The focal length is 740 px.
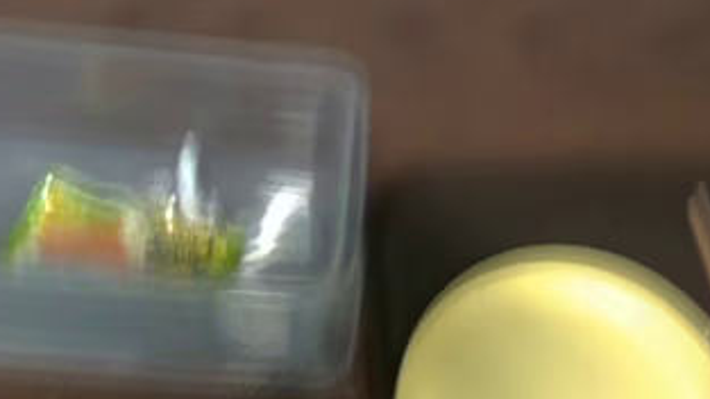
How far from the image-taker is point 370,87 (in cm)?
50.8

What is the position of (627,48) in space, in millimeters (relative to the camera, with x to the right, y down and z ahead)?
(199, -110, 544)

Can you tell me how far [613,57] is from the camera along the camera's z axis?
0.537m

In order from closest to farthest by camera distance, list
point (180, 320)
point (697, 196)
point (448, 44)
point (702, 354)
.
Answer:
point (180, 320) → point (702, 354) → point (697, 196) → point (448, 44)

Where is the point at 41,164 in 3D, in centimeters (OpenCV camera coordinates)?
(-18.4, -2.0, 44.3)

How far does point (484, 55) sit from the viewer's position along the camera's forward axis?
0.530m

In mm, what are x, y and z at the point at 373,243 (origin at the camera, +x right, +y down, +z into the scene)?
(11, 26, 434)

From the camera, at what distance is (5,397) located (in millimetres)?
372

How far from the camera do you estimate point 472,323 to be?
40.3 centimetres

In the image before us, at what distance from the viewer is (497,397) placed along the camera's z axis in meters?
0.385

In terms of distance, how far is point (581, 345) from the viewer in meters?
0.404

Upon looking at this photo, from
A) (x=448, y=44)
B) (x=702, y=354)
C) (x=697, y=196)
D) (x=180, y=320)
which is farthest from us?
(x=448, y=44)

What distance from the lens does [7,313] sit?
1.177 feet

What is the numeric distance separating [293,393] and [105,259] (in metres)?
0.123

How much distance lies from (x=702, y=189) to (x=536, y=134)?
4.38 inches

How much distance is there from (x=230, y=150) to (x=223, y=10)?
0.153 meters

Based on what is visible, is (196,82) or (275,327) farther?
(196,82)

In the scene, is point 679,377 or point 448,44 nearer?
point 679,377

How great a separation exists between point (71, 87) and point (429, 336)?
0.764 ft

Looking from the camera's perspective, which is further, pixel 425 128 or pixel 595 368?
pixel 425 128

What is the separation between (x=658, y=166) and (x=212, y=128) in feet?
0.937

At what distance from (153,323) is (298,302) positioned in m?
0.079

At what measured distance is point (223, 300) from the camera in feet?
1.120
